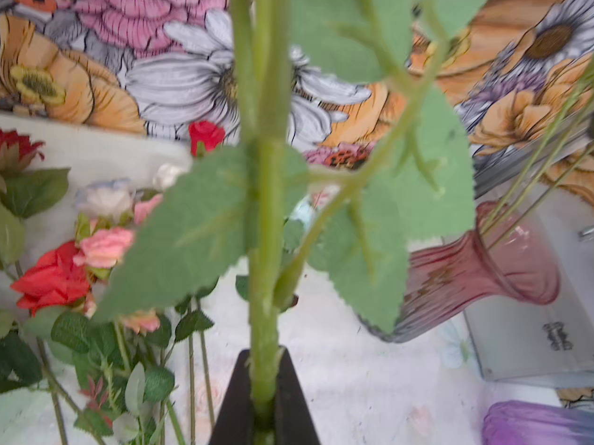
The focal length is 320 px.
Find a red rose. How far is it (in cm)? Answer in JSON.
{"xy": [54, 283], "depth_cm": 31.0}
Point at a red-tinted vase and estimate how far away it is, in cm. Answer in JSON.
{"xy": [456, 273], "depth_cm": 33.2}
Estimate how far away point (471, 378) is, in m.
0.473
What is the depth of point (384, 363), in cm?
43.5
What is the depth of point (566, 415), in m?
0.369
